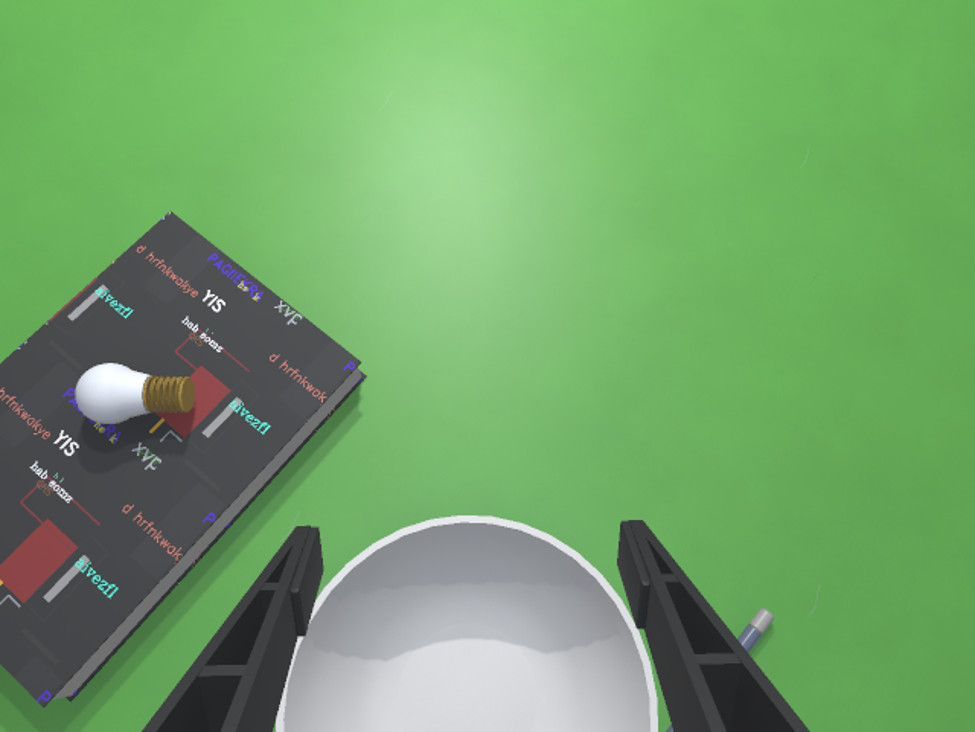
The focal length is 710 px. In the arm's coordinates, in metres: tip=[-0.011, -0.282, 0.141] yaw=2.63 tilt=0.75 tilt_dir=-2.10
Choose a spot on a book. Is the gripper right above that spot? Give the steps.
Book: pixel (147, 473)
Going straight down, the gripper lands at: (465, 585)
Error right in the image ≈ -0.144 m
Error up in the image ≈ 0.052 m
Image right, in the arm's axes = (cos(yaw), sin(yaw)) = (cos(2.63), sin(2.63)) = (-0.872, 0.490)
Image up, in the arm's axes = (-sin(yaw), cos(yaw)) = (-0.490, -0.872)
Move = error right × image right + error up × image up = -0.144 × (-0.872, 0.490) + 0.052 × (-0.490, -0.872) = (0.100, -0.116) m
Goal = tip + move = (-0.011, -0.282) + (0.100, -0.116) = (0.089, -0.398) m
Distance to move = √(0.100² + (-0.116)²) = 0.153 m
Lined up (within 0.02 m)? 0.153 ≥ 0.02, so no
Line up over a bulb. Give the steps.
Bulb: pixel (130, 394)
Going straight down, the gripper lands at: (465, 585)
Error right in the image ≈ -0.146 m
Error up in the image ≈ 0.083 m
Image right, in the arm's axes = (cos(yaw), sin(yaw)) = (cos(2.63), sin(2.63)) = (-0.872, 0.490)
Image up, in the arm's axes = (-sin(yaw), cos(yaw)) = (-0.490, -0.872)
Move = error right × image right + error up × image up = -0.146 × (-0.872, 0.490) + 0.083 × (-0.490, -0.872) = (0.087, -0.144) m
Goal = tip + move = (-0.011, -0.282) + (0.087, -0.144) = (0.076, -0.426) m
Distance to move = √(0.087² + (-0.144)²) = 0.168 m
Lined up before the move (within 0.02 m)? 0.168 ≥ 0.02, so no
